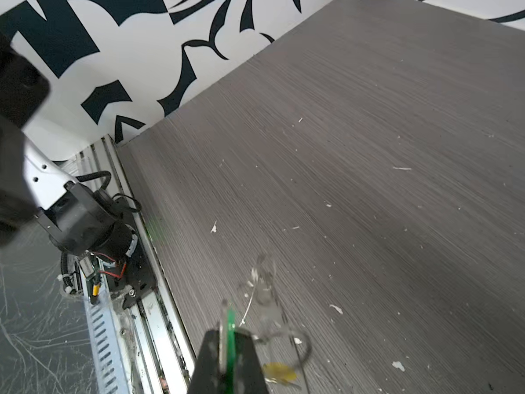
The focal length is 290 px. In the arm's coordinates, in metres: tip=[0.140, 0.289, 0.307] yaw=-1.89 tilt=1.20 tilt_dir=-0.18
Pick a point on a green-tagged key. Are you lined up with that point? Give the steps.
Green-tagged key: pixel (228, 333)
Spot straight below the gripper: (222, 344)
Offset right in the picture ≈ 0.004 m
Offset up in the picture ≈ 0.001 m
Picture right, in the arm's axes = (cos(yaw), sin(yaw)) = (cos(-1.89), sin(-1.89)) = (-0.314, -0.949)
Picture up, in the arm's axes = (-sin(yaw), cos(yaw)) = (0.949, -0.314)
Move = offset right × picture right + offset up × picture up = 0.004 × (-0.314, -0.949) + 0.001 × (0.949, -0.314) = (0.000, -0.004) m
New position = tip + move = (0.140, 0.289) + (0.000, -0.004) = (0.140, 0.285) m
Distance to move = √(0.000² + (-0.004)²) = 0.004 m
Lined up (within 0.02 m)? 0.004 < 0.02, so yes
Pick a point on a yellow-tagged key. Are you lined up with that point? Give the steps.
Yellow-tagged key: pixel (279, 373)
Spot straight below the gripper: (222, 344)
Offset right in the picture ≈ -0.036 m (as if seen from straight overhead; perspective puts the point's pixel right of the landing spot)
Offset up in the picture ≈ 0.036 m (as if seen from straight overhead; perspective puts the point's pixel below the landing spot)
Picture right, in the arm's axes = (cos(yaw), sin(yaw)) = (cos(-1.89), sin(-1.89)) = (-0.314, -0.949)
Picture up, in the arm's axes = (-sin(yaw), cos(yaw)) = (0.949, -0.314)
Move = offset right × picture right + offset up × picture up = -0.036 × (-0.314, -0.949) + 0.036 × (0.949, -0.314) = (0.045, 0.023) m
New position = tip + move = (0.140, 0.289) + (0.045, 0.023) = (0.185, 0.312) m
Distance to move = √(0.045² + 0.023²) = 0.051 m
Lined up (within 0.02 m)? 0.051 ≥ 0.02, so no
